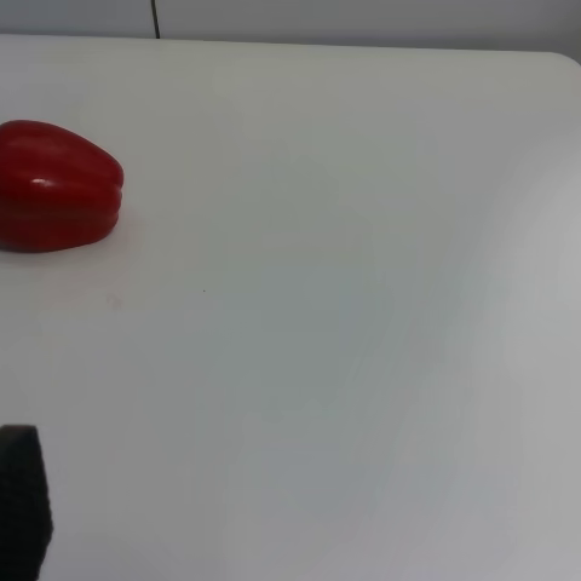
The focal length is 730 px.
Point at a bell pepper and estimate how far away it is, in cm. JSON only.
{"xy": [50, 193], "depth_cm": 45.5}
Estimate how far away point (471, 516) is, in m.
0.397
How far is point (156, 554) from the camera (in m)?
0.374
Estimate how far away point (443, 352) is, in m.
0.466
